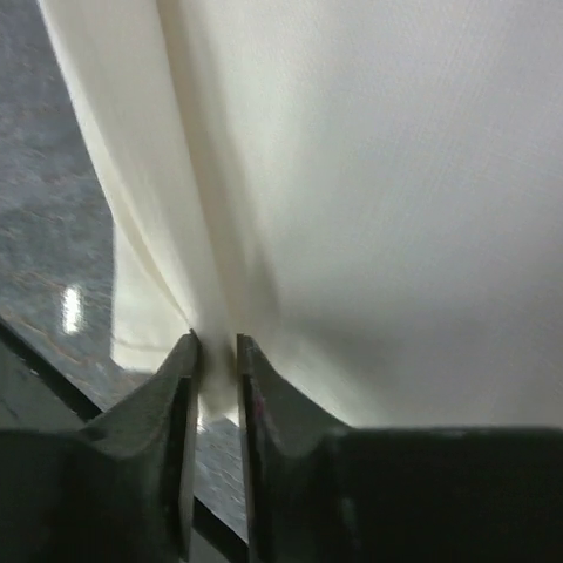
How far in front of the end effector tip, along its axis, is the cloth at (355, 184) (mm)? A rough figure will do.
19 mm

Tell me if the cloth at (355, 184) is further right than the fingers.
yes

